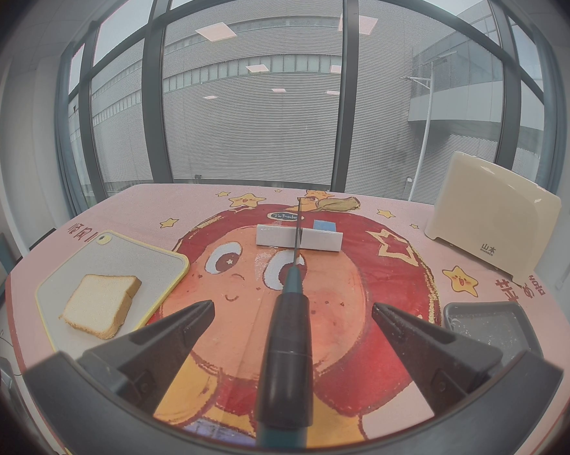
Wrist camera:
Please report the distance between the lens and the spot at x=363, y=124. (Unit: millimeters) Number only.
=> 881
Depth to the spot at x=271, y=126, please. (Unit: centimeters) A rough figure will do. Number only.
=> 104
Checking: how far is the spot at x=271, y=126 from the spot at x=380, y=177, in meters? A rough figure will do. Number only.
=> 0.84
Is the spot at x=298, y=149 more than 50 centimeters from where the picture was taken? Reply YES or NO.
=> YES.
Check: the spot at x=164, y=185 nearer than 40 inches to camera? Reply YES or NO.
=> YES.
